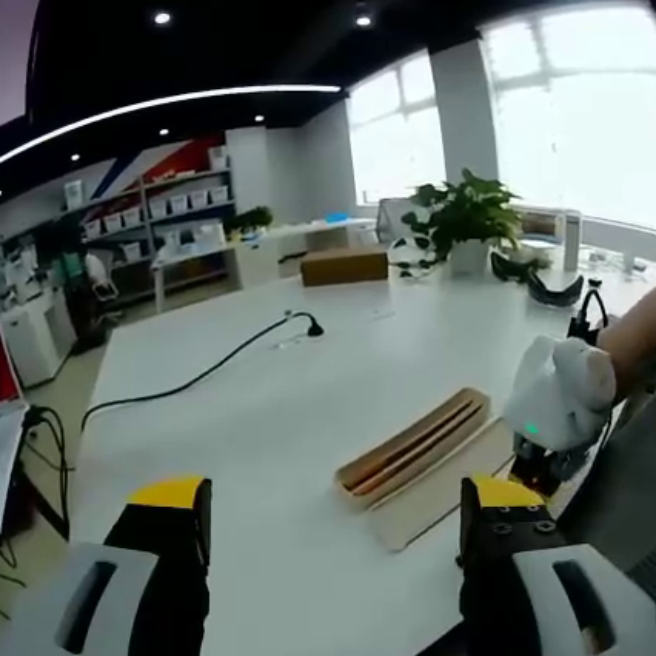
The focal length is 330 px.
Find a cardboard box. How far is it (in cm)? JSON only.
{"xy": [361, 262], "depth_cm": 109.7}
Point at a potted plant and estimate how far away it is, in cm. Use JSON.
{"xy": [470, 219], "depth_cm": 100.6}
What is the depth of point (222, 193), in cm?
505.4
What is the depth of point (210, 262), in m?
4.942
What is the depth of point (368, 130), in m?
3.934
